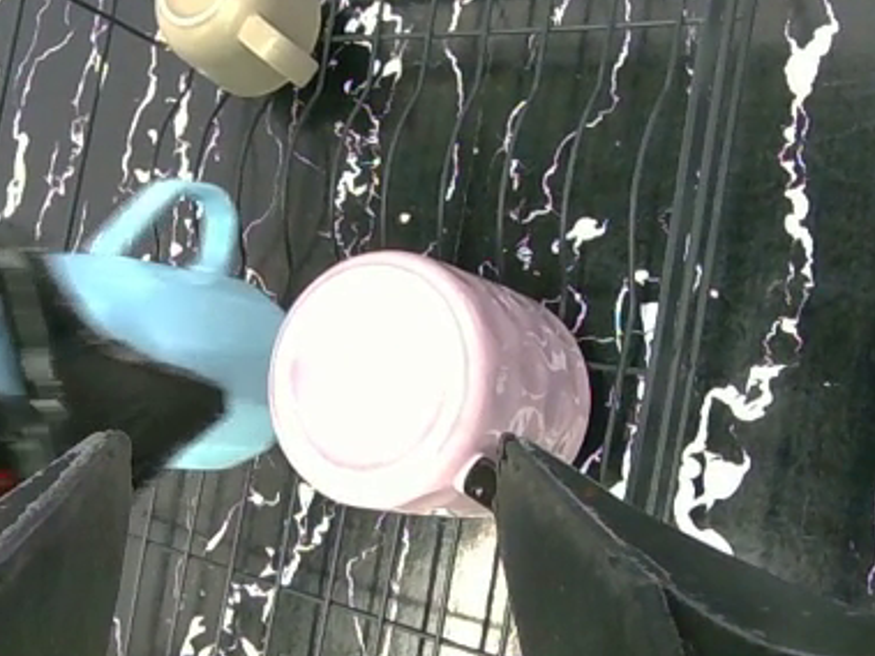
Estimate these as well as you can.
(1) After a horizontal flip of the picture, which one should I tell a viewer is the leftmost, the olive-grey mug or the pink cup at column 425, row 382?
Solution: The pink cup
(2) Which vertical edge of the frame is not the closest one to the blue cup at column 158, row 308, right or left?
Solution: Right
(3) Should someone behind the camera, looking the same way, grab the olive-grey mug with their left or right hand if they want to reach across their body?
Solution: Right
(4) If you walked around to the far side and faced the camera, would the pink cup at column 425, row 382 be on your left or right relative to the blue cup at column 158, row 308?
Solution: Left
